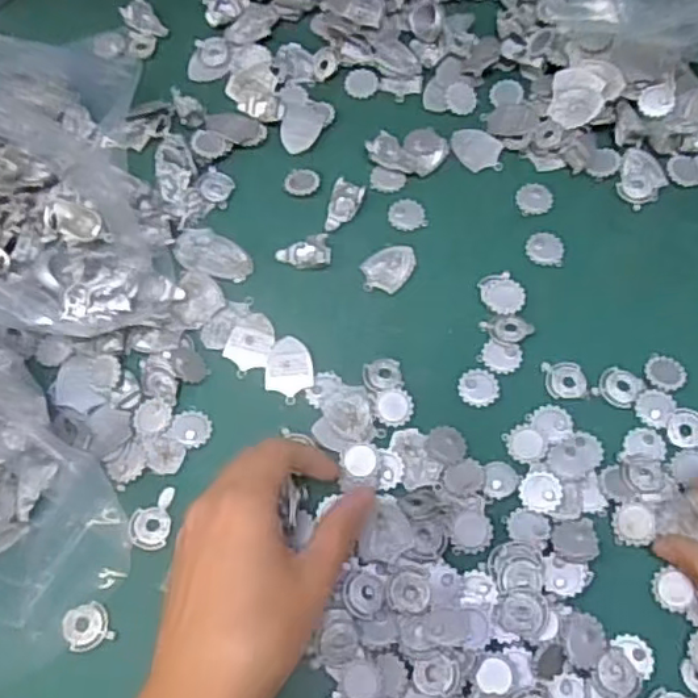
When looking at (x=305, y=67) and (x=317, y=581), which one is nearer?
(x=317, y=581)

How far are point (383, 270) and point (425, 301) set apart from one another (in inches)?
1.22

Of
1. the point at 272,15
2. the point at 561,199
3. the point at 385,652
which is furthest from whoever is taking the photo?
the point at 272,15

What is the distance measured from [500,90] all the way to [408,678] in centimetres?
35.0

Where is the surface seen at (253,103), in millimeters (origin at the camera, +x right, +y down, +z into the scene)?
(-60, -155, 500)

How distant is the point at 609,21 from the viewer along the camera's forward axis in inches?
18.26

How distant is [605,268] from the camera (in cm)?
44.6

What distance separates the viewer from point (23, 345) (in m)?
0.438

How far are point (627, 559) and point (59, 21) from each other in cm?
49.1

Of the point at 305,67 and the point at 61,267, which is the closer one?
the point at 61,267

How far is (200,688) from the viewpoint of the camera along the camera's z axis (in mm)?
290

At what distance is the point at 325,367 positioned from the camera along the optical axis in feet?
1.412

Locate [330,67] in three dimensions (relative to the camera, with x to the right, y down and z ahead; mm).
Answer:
(-12, -181, 508)

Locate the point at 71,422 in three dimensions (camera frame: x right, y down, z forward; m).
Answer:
(-0.144, 0.038, 0.416)

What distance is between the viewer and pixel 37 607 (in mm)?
312

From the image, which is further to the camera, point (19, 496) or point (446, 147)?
point (446, 147)

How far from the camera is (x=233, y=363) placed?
1.420ft

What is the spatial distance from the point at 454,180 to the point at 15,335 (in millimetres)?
266

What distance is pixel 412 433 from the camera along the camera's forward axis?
41.1cm

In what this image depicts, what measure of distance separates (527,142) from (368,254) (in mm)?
122

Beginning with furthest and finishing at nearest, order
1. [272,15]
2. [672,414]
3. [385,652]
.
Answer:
[272,15] → [672,414] → [385,652]

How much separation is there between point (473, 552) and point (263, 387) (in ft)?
0.456

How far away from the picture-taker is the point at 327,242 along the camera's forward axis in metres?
0.460
